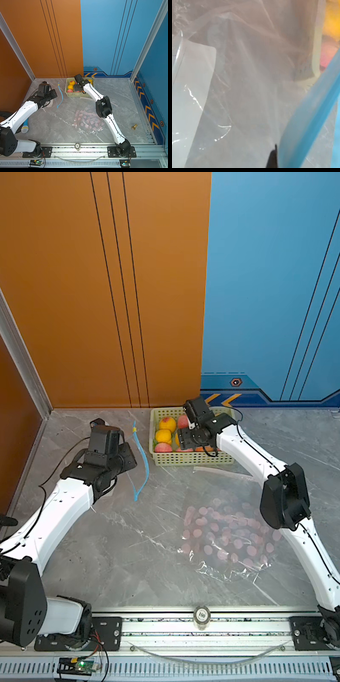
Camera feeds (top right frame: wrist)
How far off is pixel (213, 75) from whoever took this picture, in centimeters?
28
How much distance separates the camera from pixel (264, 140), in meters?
0.28
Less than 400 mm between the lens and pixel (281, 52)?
Yep.
